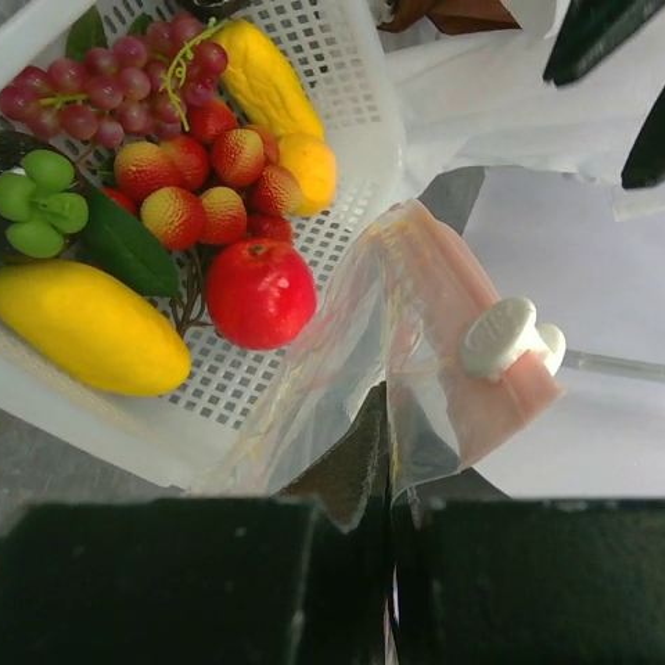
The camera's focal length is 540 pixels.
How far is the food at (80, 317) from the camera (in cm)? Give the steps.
Real span ≈ 11.4 cm
Opposite edges: (8, 267), (176, 385)
Span in the image = √((176 − 8)² + (385 − 267)²) = 205 px
Distance from the camera = focal length × real span ÷ span in the image = 540 × 11.4 ÷ 205 = 30.0 cm
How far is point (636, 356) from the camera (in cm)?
76.2
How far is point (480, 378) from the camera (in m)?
0.09
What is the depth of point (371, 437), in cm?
11.1
